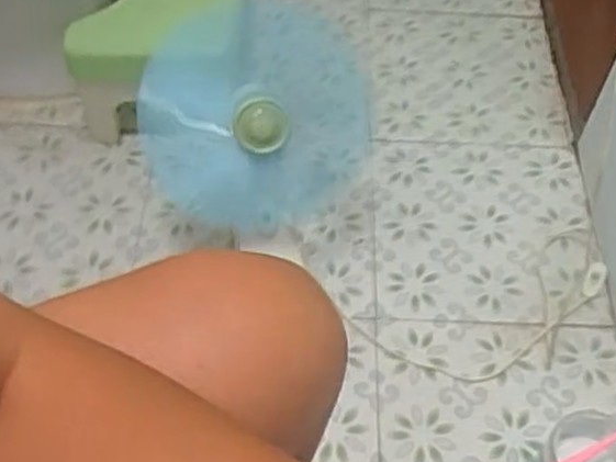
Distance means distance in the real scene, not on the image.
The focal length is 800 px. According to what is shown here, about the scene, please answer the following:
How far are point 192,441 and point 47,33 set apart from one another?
3.174 ft

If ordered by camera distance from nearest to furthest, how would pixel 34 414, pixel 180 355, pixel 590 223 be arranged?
pixel 34 414, pixel 180 355, pixel 590 223

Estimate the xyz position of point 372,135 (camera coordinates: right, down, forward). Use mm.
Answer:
(95, -138, 1171)

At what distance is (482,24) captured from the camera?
1308 millimetres

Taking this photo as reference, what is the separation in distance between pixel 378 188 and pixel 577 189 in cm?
27.3

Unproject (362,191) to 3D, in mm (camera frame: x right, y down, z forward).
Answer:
(75, -53, 1087)

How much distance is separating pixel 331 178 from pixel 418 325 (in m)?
0.261

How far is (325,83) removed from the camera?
48.22 inches

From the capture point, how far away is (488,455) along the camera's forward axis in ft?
2.817

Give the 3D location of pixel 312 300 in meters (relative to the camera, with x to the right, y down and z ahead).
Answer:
(0.003, 0.037, 0.421)

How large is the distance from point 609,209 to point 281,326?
30.22 inches

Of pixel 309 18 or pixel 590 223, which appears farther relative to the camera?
pixel 309 18

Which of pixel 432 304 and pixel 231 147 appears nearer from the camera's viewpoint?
pixel 432 304

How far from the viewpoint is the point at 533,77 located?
1231 mm

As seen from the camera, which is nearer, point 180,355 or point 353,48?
point 180,355

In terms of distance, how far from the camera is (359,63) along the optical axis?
1.262 meters

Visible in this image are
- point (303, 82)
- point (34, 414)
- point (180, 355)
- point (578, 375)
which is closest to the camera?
point (34, 414)

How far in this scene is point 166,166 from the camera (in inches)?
45.36

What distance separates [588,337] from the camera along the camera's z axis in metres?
0.951

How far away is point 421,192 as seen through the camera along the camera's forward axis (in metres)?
1.090

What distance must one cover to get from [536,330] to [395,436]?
22.5 cm

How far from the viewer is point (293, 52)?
50.09 inches

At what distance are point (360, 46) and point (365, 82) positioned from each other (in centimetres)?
9.4
